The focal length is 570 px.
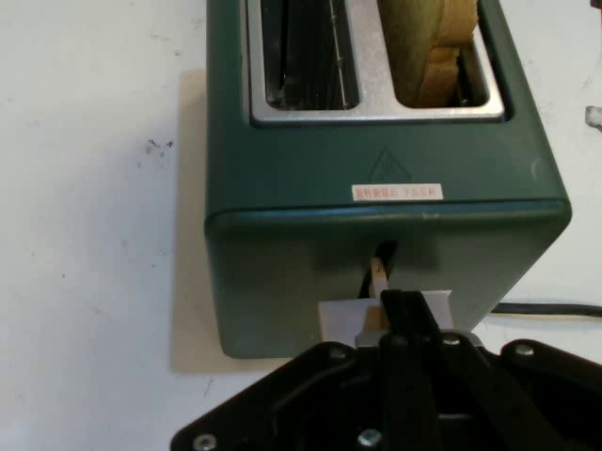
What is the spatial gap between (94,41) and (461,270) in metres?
0.332

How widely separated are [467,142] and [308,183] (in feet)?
0.193

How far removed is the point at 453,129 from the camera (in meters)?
0.201

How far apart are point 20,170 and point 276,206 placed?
0.251 meters

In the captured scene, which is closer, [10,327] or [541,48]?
[10,327]

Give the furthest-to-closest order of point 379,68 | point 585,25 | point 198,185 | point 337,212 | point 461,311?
point 585,25 → point 198,185 → point 461,311 → point 379,68 → point 337,212

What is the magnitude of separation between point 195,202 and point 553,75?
0.926 feet

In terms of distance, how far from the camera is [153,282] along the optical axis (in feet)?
1.093

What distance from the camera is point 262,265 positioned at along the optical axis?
0.662 feet

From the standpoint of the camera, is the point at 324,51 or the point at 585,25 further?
the point at 585,25

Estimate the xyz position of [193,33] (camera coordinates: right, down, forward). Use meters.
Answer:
(-0.081, -0.145, 0.431)

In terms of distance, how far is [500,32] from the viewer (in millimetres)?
227

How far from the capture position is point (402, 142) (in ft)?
0.648

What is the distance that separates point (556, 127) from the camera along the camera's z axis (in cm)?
40.6

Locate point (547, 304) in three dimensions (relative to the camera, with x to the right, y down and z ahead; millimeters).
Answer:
(145, 47, 338)

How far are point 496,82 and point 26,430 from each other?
27.6 cm

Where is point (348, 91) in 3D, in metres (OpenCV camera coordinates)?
(0.018, -0.052, 0.222)

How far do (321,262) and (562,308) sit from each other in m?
0.202

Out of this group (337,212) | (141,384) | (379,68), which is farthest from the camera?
(141,384)

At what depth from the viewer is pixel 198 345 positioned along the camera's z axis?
31.7cm

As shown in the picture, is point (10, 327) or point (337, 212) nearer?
point (337, 212)

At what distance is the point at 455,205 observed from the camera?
0.187 metres

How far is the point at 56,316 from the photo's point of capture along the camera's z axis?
0.321 meters
